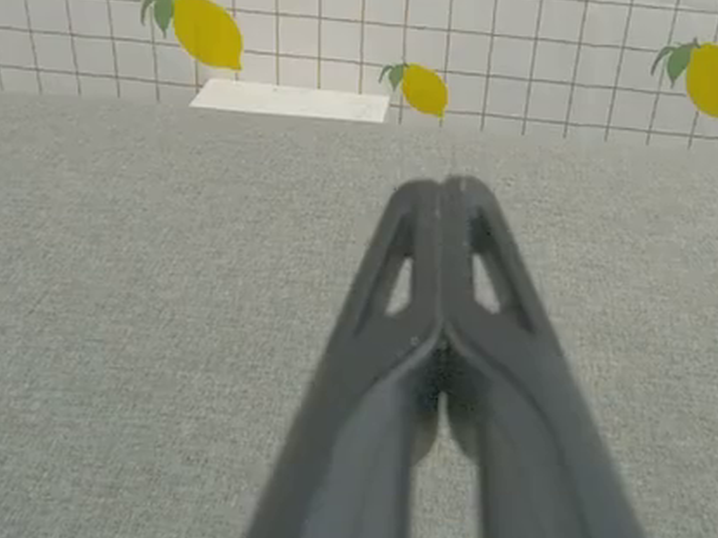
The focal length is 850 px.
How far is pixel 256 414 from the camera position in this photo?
0.290m

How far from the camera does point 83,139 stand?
1.488ft

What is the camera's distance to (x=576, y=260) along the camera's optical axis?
0.361m

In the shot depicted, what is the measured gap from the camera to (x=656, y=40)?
91.5cm

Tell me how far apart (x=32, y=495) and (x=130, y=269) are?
11.0 centimetres

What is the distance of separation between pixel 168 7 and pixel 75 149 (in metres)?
0.593

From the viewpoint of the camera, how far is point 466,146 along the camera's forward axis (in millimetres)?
459

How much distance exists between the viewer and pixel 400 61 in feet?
3.196

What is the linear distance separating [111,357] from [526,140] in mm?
261

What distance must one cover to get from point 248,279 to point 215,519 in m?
0.111

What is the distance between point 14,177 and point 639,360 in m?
0.298

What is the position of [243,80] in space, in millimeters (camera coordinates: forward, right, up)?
(1019, -145, 231)

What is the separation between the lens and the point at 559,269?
35.6 cm

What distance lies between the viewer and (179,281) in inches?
13.67

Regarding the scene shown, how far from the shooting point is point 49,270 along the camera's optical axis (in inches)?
13.80

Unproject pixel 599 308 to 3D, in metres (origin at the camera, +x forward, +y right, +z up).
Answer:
(0.336, 0.094, -0.015)

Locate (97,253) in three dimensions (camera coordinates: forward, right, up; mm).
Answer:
(361, -110, 8)

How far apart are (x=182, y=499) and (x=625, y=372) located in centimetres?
15.6
